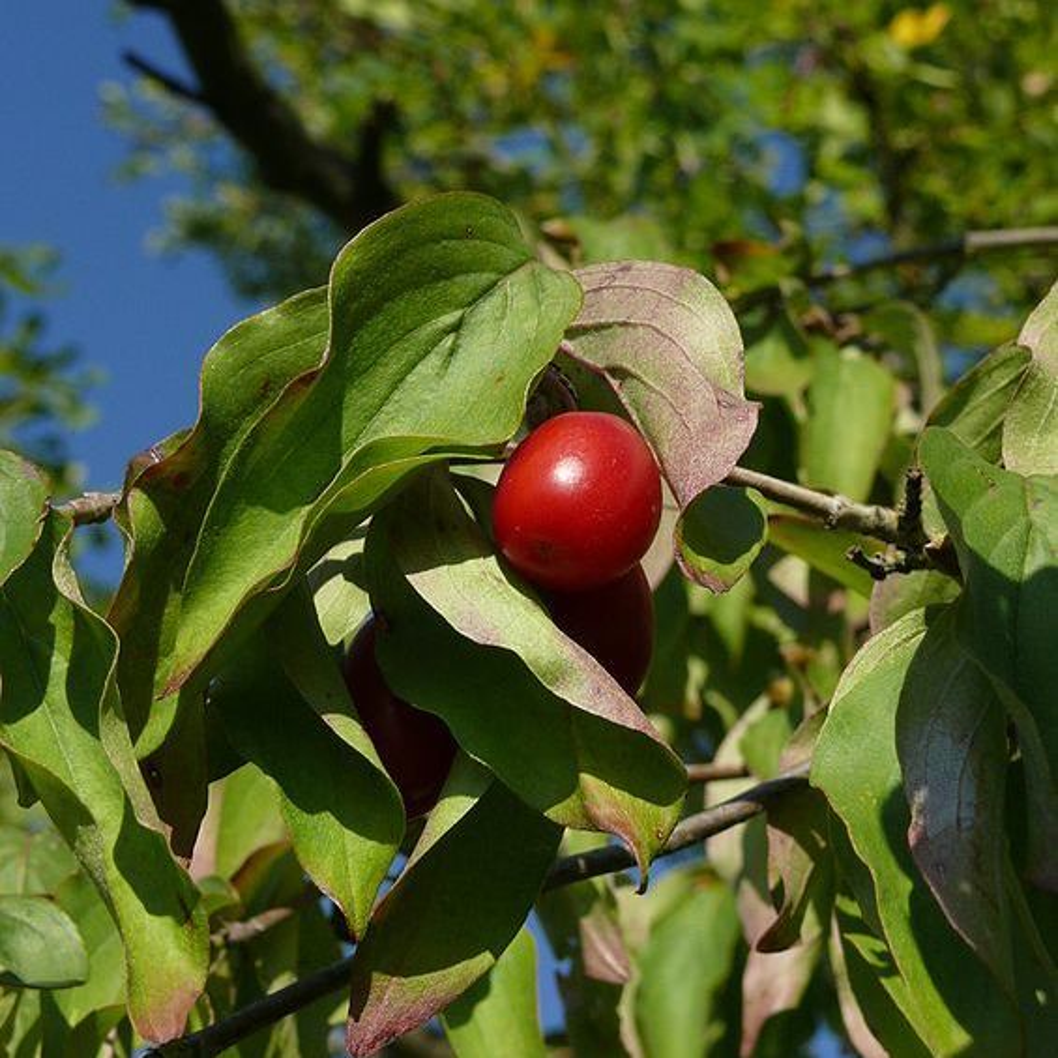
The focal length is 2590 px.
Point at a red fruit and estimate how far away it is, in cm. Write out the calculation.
Pixel: (397, 729)
Edge pixels: (352, 641), (435, 804)
Apparent size = √((435 − 352)² + (804 − 641)²) = 183 px
True size ≈ 1.9 cm
Depth = focal length × true size ÷ apparent size = 2590 × 1.9 ÷ 183 = 26.9 cm
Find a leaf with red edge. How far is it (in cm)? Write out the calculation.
Pixel: (514, 676)
Edge pixels: (375, 519), (660, 845)
Apparent size = √((660 − 375)² + (845 − 519)²) = 433 px
True size ≈ 4.3 cm
Depth = focal length × true size ÷ apparent size = 2590 × 4.3 ÷ 433 = 25.7 cm
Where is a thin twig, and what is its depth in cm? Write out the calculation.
Pixel: (555, 877)
Edge pixels: (139, 1057), (808, 770)
Apparent size = √((808 − 139)² + (1057 − 770)²) = 728 px
True size ≈ 8.0 cm
Depth = focal length × true size ÷ apparent size = 2590 × 8.0 ÷ 728 = 28.5 cm
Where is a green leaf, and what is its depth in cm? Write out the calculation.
Pixel: (171, 543)
Edge pixels: (176, 847), (249, 319)
Apparent size = √((249 − 176)² + (847 − 319)²) = 533 px
True size ≈ 5.3 cm
Depth = focal length × true size ÷ apparent size = 2590 × 5.3 ÷ 533 = 25.8 cm
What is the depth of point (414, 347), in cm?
26.5
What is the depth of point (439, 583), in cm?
26.0
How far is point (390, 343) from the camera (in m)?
0.263
